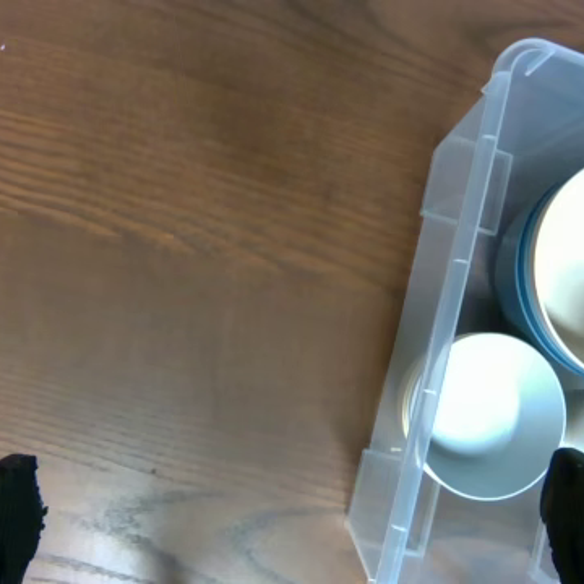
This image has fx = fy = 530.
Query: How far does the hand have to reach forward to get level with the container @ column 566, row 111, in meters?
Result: roughly 0.338 m
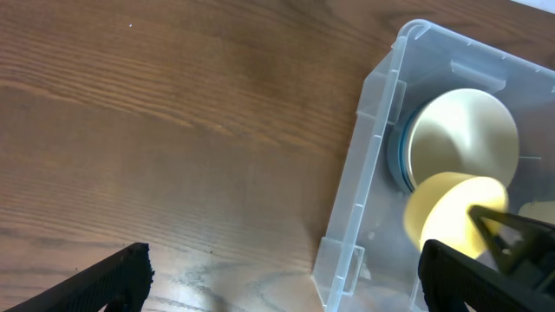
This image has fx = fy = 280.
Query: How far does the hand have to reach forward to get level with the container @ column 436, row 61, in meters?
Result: roughly 0.338 m
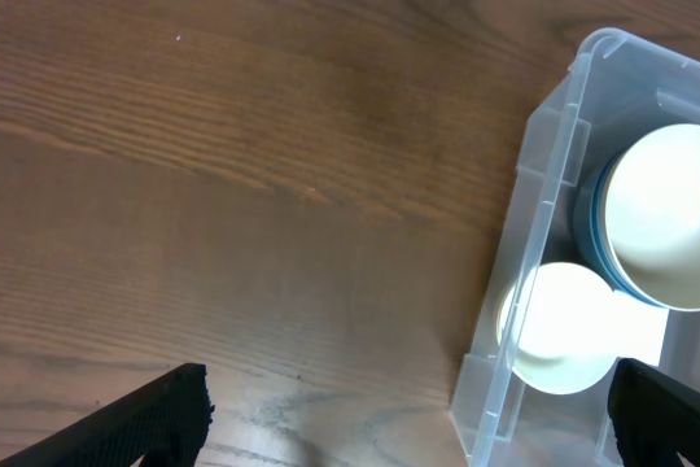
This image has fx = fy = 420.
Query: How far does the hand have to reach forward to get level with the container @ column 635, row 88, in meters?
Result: roughly 0.336 m
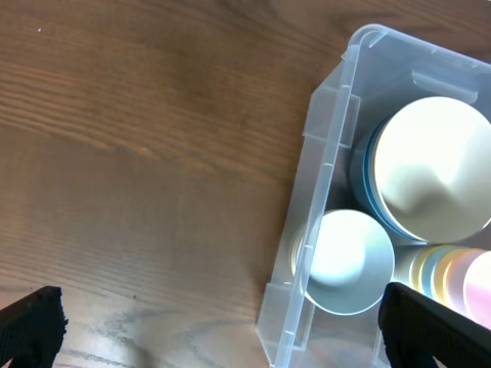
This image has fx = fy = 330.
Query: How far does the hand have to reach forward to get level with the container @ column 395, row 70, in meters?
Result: roughly 0.339 m
